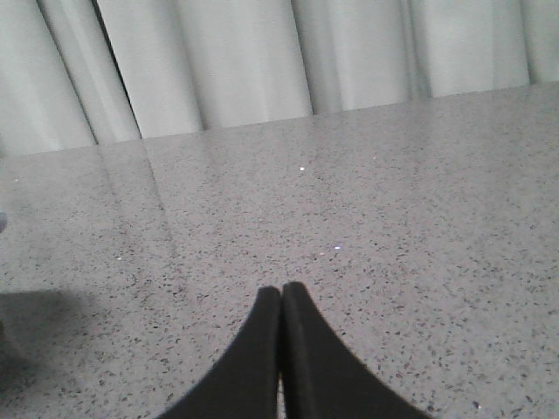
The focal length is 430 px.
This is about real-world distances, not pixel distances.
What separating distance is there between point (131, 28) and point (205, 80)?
4.67 inches

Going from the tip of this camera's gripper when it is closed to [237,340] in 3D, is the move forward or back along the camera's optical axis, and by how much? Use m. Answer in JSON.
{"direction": "back", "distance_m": 0.032}

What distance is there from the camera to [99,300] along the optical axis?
0.283m

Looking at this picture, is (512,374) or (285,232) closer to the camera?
(512,374)

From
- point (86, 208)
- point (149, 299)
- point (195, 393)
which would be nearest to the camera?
point (195, 393)

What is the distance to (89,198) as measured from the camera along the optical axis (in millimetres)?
460

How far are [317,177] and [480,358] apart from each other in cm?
24.3

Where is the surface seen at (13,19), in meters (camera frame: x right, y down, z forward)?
(-0.373, -0.251, 0.596)

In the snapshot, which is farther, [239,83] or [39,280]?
[239,83]

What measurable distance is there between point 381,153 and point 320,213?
0.137 meters

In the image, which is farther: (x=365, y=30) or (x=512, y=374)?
(x=365, y=30)

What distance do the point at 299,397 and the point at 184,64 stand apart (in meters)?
0.617

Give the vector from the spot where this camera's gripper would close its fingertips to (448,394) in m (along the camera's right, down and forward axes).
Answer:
(0.068, 0.049, 0.062)

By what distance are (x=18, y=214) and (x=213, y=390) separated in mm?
466

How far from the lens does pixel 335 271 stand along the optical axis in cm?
27.0

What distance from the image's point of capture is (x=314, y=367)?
0.075m

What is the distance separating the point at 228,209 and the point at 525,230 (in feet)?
0.751

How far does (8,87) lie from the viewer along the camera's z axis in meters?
0.648

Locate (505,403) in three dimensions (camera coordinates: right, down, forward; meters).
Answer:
(0.089, 0.081, 0.171)

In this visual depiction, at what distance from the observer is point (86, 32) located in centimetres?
59.5

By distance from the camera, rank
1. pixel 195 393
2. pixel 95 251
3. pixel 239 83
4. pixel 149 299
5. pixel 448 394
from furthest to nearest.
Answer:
pixel 239 83
pixel 95 251
pixel 149 299
pixel 448 394
pixel 195 393

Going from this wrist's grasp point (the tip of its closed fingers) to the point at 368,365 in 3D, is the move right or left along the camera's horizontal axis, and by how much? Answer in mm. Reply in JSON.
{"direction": "right", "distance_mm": 39}

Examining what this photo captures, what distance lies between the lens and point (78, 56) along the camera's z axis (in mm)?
614

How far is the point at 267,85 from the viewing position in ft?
2.005

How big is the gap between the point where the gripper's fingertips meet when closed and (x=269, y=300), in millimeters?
18

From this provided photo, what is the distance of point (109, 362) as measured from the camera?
0.230 metres

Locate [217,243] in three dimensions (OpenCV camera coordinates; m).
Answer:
(-0.050, 0.033, 0.327)
